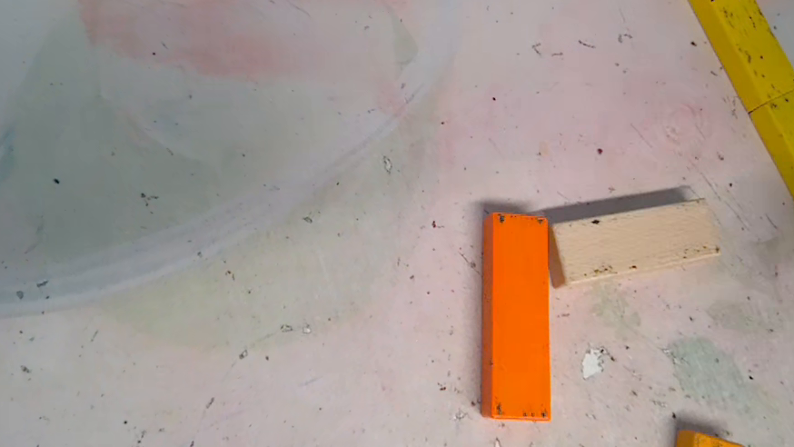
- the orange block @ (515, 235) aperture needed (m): 0.031
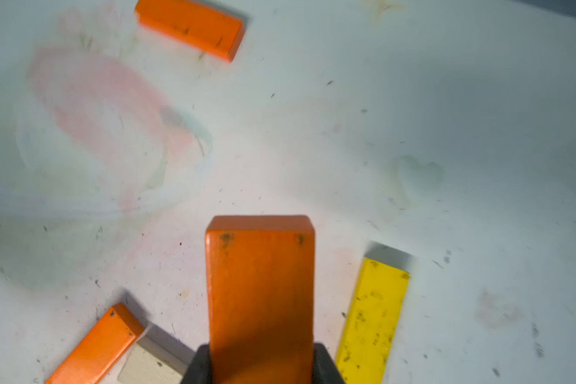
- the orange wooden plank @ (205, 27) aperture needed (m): 0.035
